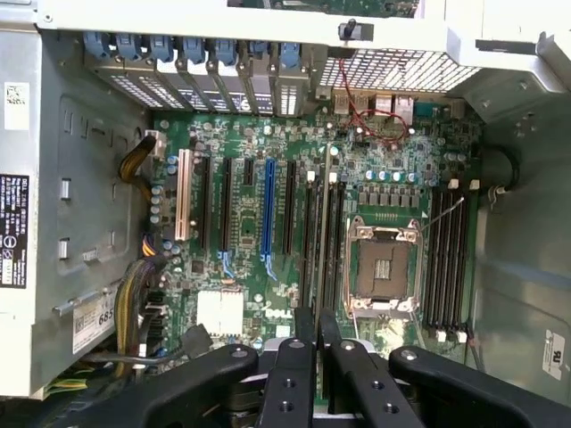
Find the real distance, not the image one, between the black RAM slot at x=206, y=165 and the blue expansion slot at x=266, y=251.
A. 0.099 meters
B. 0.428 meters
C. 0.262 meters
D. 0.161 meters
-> A.
